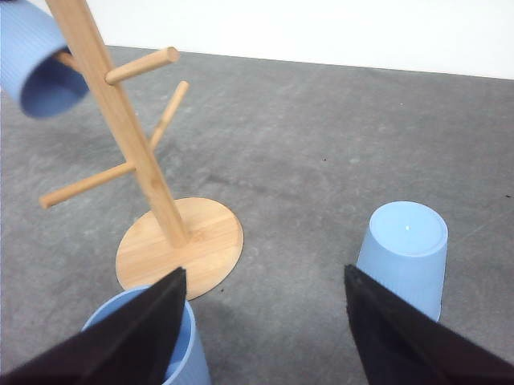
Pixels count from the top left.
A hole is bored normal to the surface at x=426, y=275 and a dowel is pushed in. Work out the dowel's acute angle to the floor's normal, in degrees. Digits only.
82
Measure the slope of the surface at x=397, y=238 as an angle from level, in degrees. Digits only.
3
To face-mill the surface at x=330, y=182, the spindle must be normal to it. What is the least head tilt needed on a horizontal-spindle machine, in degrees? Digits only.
90
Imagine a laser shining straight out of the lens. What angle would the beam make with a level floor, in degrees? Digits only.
43
